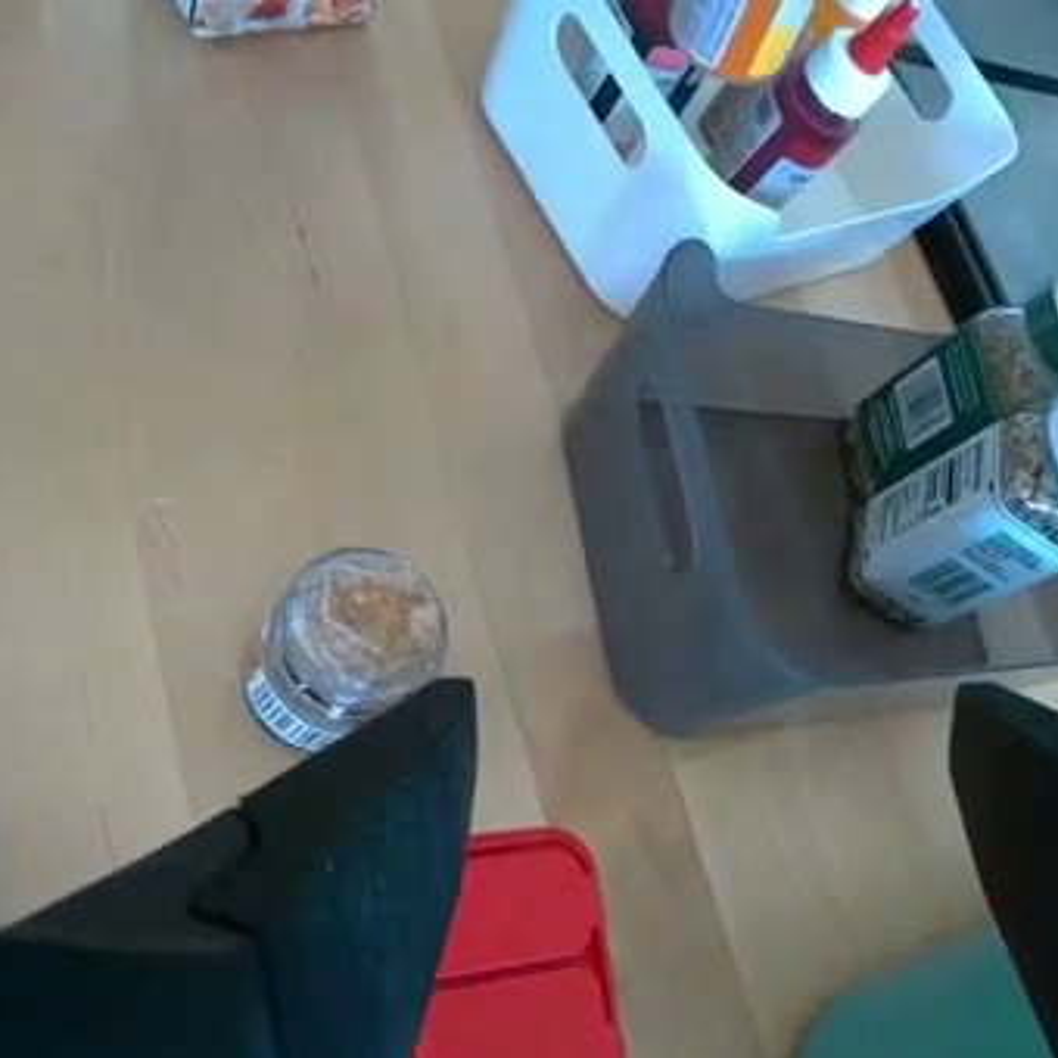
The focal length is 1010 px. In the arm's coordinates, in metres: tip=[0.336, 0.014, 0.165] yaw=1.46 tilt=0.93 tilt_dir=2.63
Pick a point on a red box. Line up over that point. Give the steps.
Red box: pixel (505, 953)
Going straight down, the gripper lands at: (338, 919)
Error right in the image: about 0.015 m
Error up in the image: about -0.014 m
Image right, in the arm's axes = (cos(yaw), sin(yaw)) = (cos(1.46), sin(1.46)) = (0.111, 0.994)
Image up, in the arm's axes = (-sin(yaw), cos(yaw)) = (-0.994, 0.111)
Move = error right * image right + error up * image up = 0.015 * (0.111, 0.994) + (-0.014) * (-0.994, 0.111) = (0.016, 0.013) m
New position = tip + move = (0.336, 0.014) + (0.016, 0.013) = (0.352, 0.027) m
Length of the move = sqrt(0.016^2 + 0.013^2) = 0.021 m
Lined up to begin with (within 0.02 m)? 0.021 >= 0.02, so no
